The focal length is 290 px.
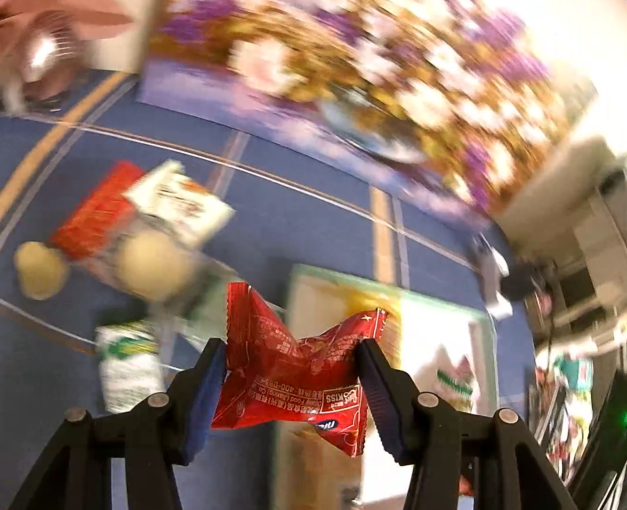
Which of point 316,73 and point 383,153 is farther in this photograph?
point 383,153

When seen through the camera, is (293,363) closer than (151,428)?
No

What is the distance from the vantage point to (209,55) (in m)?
0.27

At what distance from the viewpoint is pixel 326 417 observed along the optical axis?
3.92 inches

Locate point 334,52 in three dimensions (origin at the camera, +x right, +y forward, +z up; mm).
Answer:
(29, 272, 232)

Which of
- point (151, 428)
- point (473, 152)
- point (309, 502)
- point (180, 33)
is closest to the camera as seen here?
point (151, 428)

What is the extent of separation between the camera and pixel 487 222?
444 mm

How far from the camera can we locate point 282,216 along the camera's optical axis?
30.4 cm

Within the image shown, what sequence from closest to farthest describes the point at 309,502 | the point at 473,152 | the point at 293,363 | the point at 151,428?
the point at 151,428
the point at 293,363
the point at 309,502
the point at 473,152

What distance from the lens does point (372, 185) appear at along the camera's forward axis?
406 millimetres

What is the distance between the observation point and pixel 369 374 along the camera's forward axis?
9.4 centimetres

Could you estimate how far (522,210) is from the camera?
1.767 feet

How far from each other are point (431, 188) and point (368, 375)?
1.235ft

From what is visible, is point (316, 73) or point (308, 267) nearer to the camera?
point (308, 267)

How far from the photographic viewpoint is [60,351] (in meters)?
0.15

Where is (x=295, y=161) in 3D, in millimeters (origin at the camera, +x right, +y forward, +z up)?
(-22, 358, 120)

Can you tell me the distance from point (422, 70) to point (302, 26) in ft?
0.49

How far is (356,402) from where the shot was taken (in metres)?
0.10

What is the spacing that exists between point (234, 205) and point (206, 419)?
0.778 feet

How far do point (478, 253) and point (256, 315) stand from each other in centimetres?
48.7

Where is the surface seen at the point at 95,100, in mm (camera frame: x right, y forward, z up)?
(-290, 268, 219)

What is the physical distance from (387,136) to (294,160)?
126 millimetres

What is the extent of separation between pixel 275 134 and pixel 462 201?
304 mm
